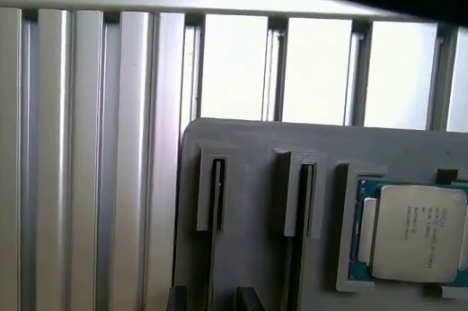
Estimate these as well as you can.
1. 0.09 meters of clearance, enough for the square processor chip? Reply YES or NO.
YES.
2. What is the direct line distance between the ram at (217, 201) and the square processor chip at (419, 233) in m?
0.090 meters.
